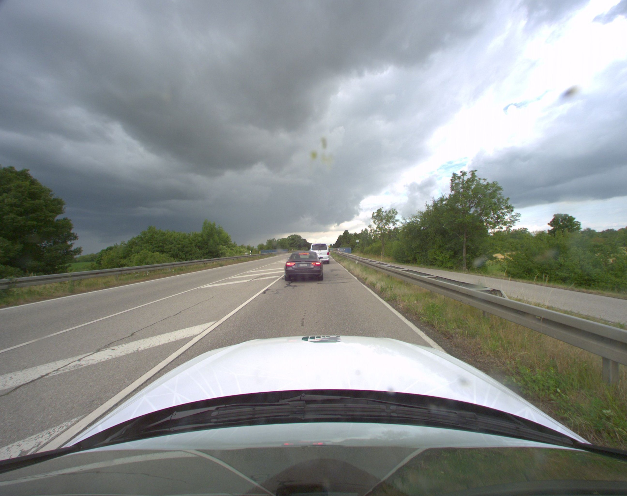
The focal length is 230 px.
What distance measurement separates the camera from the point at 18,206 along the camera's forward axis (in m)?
15.0

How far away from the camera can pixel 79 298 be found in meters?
7.79

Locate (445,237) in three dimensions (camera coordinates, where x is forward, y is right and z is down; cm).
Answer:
(1752, 953, -67)

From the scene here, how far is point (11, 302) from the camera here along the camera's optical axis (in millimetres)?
6910

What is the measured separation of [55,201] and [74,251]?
397 cm

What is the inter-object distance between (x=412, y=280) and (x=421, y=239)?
1328 cm

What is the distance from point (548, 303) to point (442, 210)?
1071 cm

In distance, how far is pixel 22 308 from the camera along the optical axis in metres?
6.56

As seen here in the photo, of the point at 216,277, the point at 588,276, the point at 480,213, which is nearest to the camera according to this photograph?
the point at 588,276

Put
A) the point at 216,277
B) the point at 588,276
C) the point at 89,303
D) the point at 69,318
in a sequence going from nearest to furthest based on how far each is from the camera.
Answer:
the point at 69,318, the point at 89,303, the point at 588,276, the point at 216,277

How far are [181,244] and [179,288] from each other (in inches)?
708

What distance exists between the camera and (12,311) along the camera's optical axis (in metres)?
6.23

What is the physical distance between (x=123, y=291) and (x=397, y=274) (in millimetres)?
10238

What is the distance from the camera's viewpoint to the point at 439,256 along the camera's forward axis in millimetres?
16451

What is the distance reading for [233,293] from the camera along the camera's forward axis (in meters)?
8.17

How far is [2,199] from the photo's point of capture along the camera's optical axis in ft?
47.1

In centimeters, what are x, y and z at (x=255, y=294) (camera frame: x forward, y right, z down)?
(781, -209, 157)

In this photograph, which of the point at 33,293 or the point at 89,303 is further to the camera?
the point at 33,293

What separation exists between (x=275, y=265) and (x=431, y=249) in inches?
523

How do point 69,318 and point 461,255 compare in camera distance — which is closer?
point 69,318

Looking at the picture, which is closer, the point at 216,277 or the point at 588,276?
the point at 588,276

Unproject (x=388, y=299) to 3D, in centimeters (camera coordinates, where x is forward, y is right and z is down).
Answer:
(666, 199, 148)

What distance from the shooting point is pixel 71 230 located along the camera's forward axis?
1825cm
